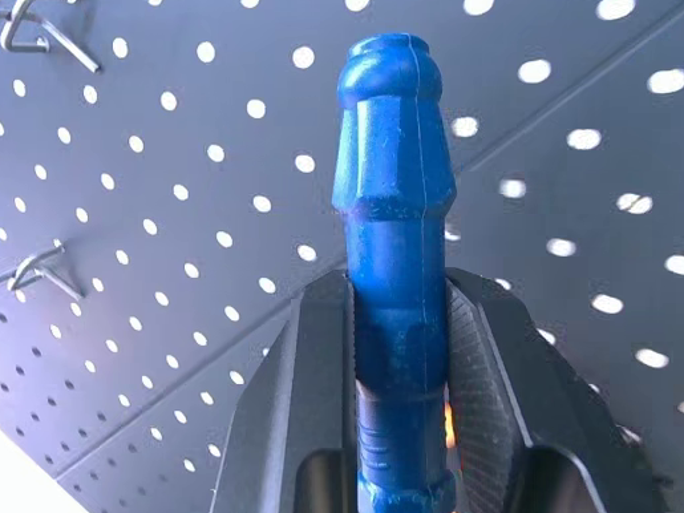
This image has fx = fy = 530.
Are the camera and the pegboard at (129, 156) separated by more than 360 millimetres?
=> nope
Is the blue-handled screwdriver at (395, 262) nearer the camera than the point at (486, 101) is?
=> yep
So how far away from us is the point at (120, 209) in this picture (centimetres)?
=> 20.1 centimetres
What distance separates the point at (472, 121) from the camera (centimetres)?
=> 14.0 centimetres
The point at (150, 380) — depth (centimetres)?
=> 24.3 centimetres
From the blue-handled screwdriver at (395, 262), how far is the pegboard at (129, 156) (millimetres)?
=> 138 millimetres
